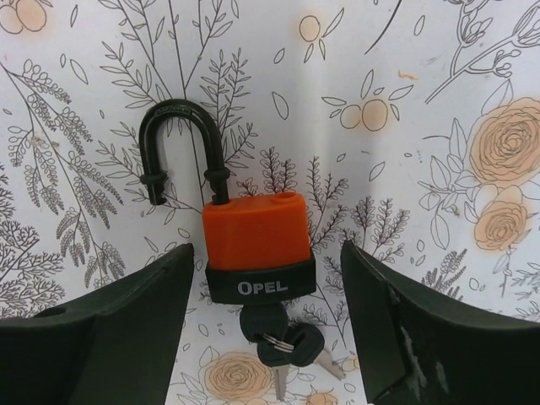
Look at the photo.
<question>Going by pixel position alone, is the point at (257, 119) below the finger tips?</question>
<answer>no</answer>
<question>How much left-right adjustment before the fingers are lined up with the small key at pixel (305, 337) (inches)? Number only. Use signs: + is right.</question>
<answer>0.8</answer>
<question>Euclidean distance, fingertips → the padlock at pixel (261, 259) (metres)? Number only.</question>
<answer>0.017</answer>
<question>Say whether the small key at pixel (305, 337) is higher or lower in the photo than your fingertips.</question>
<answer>lower</answer>
